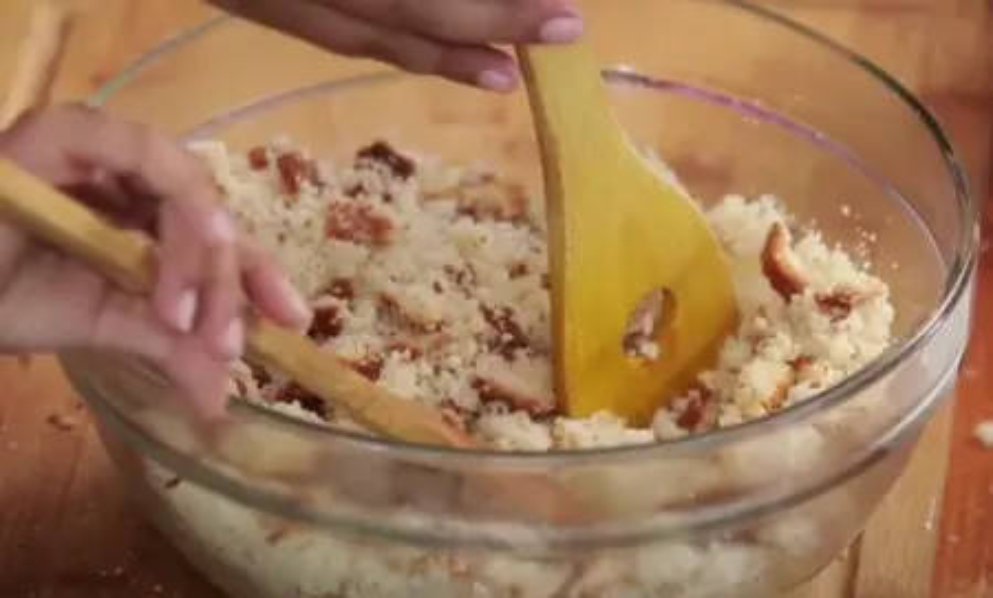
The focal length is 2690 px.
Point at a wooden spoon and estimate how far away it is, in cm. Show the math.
Pixel: (621, 250)
Edge pixels: (563, 47), (656, 409)
Apparent size = √((656 - 563)² + (409 - 47)²) = 374 px
Physical size ≈ 11.2 cm
Depth = focal length · physical size / apparent size = 2690 · 11.2 / 374 = 80.6 cm
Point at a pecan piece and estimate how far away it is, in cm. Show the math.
Pixel: (513, 387)
Edge pixels: (477, 371), (554, 407)
Apparent size = √((554 - 477)² + (407 - 371)²) = 85 px
Physical size ≈ 2.6 cm
Depth = focal length · physical size / apparent size = 2690 · 2.6 / 85 = 82.3 cm
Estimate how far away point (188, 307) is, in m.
0.681
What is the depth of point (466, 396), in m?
0.808
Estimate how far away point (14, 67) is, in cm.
98.4
